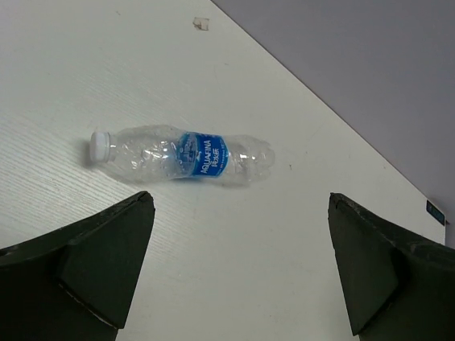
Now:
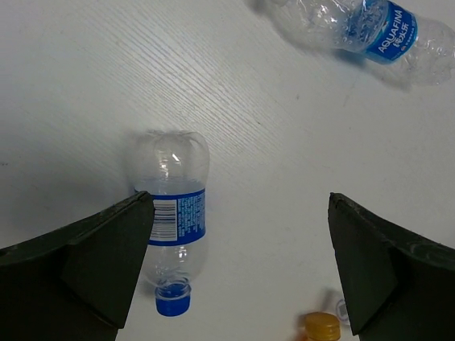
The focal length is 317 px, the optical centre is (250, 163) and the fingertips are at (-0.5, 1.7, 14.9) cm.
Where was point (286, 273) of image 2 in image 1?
out of view
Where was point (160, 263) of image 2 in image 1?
out of view
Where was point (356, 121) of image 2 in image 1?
[209, 227]
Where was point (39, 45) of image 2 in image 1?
out of view
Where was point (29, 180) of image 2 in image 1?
out of view
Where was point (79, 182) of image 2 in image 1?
out of view
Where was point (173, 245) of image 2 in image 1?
out of view
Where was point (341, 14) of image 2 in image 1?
[164, 153]
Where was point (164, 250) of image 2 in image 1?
out of view
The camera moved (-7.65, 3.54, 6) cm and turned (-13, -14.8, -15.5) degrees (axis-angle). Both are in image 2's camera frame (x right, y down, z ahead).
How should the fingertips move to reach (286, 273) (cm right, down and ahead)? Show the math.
Same point in image 1: out of view, so can't triangulate
Depth ≈ 36.4 cm
Right of the camera = (x - centre x) * depth / focal length = (286 - 250) * 36.4 / 317 = 4.1 cm
Down from the camera = (y - centre y) * depth / focal length = (273 - 163) * 36.4 / 317 = 12.6 cm
From the fingertips = (right, down, depth) - fingertips = (4.1, 12.6, 36.4) - (-0.5, 1.7, 14.9) = (4.6, 10.9, 21.5) cm
Between the fingers? no
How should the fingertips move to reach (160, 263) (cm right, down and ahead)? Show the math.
Same point in image 1: out of view, so can't triangulate
Depth ≈ 25.8 cm
Right of the camera = (x - centre x) * depth / focal length = (160 - 250) * 25.8 / 317 = -7.3 cm
Down from the camera = (y - centre y) * depth / focal length = (263 - 163) * 25.8 / 317 = 8.1 cm
From the fingertips = (right, down, depth) - fingertips = (-7.3, 8.1, 25.8) - (-0.5, 1.7, 14.9) = (-6.8, 6.4, 10.9) cm
Between the fingers? no
